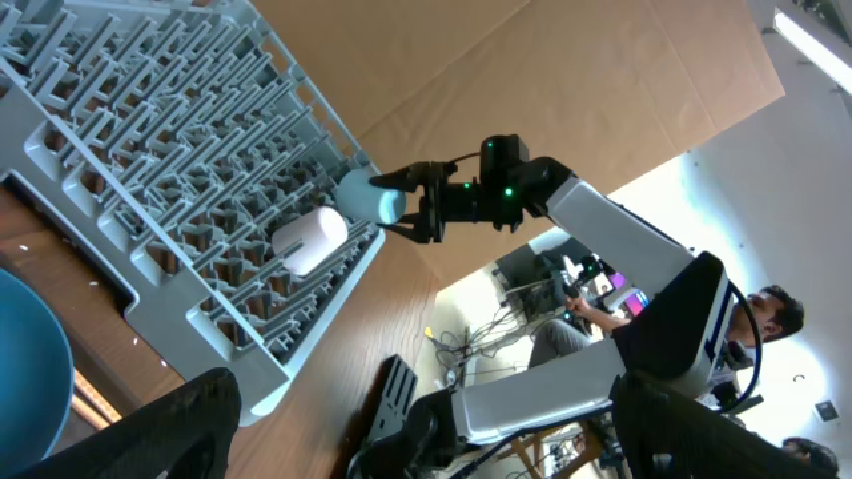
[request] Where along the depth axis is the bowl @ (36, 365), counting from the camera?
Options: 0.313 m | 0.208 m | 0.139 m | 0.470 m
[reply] 0.313 m
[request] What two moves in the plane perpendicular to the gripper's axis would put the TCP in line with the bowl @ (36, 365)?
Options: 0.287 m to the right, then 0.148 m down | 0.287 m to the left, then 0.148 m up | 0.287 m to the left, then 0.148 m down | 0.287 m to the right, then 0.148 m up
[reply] 0.287 m to the left, then 0.148 m down
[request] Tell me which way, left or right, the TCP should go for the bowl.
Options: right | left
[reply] left
